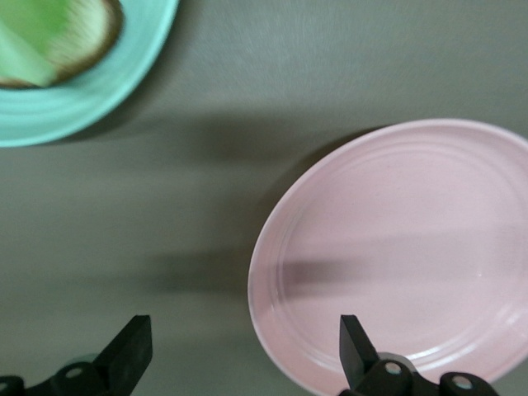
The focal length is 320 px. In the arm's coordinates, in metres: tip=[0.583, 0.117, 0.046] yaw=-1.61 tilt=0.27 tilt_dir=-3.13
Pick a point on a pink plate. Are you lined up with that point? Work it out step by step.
Pink plate: pixel (400, 233)
Going straight down, the gripper lands at: (248, 293)
Gap right in the picture ≈ 0.096 m
Gap up in the picture ≈ 0.026 m
Picture right, in the arm's axes = (cos(yaw), sin(yaw)) = (cos(-1.61), sin(-1.61)) = (-0.039, -0.999)
Picture up, in the arm's axes = (-sin(yaw), cos(yaw)) = (0.999, -0.039)
Move = gap right * picture right + gap up * picture up = 0.096 * (-0.039, -0.999) + 0.026 * (0.999, -0.039) = (0.022, -0.097) m
New position = tip + move = (0.583, 0.117) + (0.022, -0.097) = (0.605, 0.020) m
Length of the move = sqrt(0.022^2 + (-0.097)^2) = 0.099 m
Lined up (within 0.02 m)? 0.099 >= 0.02, so no
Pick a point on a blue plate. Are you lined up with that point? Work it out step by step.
Blue plate: pixel (35, 115)
Going straight down, the gripper lands at: (248, 293)
Gap right in the picture ≈ -0.108 m
Gap up in the picture ≈ 0.103 m
Picture right, in the arm's axes = (cos(yaw), sin(yaw)) = (cos(-1.61), sin(-1.61)) = (-0.039, -0.999)
Picture up, in the arm's axes = (-sin(yaw), cos(yaw)) = (0.999, -0.039)
Move = gap right * picture right + gap up * picture up = -0.108 * (-0.039, -0.999) + 0.103 * (0.999, -0.039) = (0.107, 0.104) m
New position = tip + move = (0.583, 0.117) + (0.107, 0.104) = (0.690, 0.221) m
Length of the move = sqrt(0.107^2 + 0.104^2) = 0.149 m
Lined up (within 0.02 m)? 0.149 >= 0.02, so no
